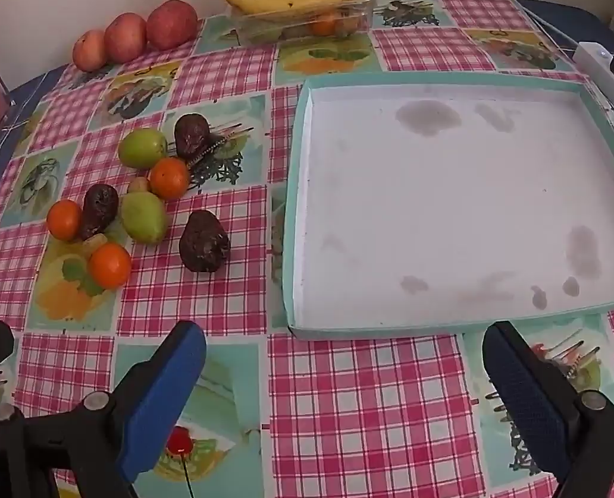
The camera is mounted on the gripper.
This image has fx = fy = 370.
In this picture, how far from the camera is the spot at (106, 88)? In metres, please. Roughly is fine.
0.42 m
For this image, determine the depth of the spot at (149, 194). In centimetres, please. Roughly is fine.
27 cm
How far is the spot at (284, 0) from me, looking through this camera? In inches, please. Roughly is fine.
14 in
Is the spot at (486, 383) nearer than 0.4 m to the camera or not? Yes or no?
Yes
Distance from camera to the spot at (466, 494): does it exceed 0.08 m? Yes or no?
Yes
